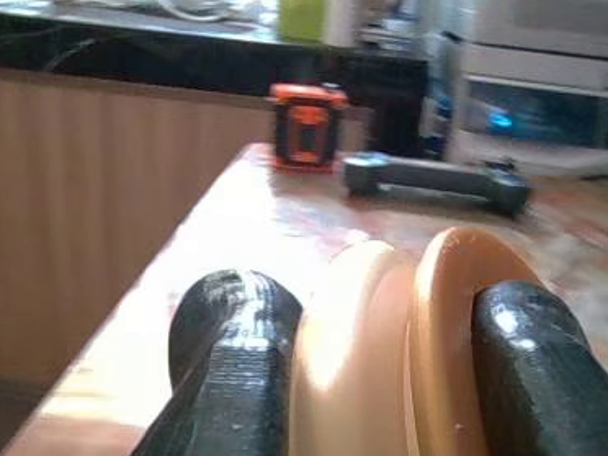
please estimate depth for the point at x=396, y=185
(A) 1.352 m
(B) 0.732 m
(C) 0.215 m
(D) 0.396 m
B
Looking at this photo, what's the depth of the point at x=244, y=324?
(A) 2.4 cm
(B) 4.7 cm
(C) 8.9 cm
C
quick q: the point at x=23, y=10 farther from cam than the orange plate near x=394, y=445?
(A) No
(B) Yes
B
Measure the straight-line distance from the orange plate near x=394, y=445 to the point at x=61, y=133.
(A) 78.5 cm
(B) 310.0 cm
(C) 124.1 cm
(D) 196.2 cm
C
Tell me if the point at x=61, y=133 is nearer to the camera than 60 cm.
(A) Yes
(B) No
B
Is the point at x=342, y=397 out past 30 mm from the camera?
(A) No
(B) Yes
B
